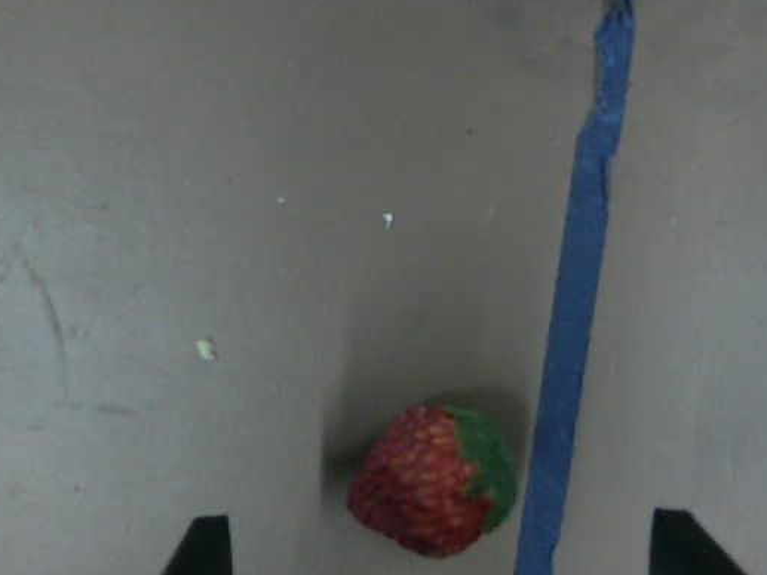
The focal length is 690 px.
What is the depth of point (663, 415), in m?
0.173
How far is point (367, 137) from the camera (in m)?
0.164
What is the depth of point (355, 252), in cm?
16.7
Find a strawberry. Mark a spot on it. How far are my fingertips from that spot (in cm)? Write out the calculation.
Where the fingertips would meet: at (437, 530), depth ~ 16.0 cm
Strawberry: at (436, 480), depth ~ 15.0 cm
Forward = object depth - fingertip depth = 15.0 - 16.0 = -1.0 cm
Right of the fingertips ~ -0.1 cm
Down from the fingertips ~ -1.5 cm
Total distance = sqrt(forward**2 + right**2 + down**2) = sqrt((-1.0)**2 + (-0.1)**2 + (-1.5)**2) = 1.8 cm
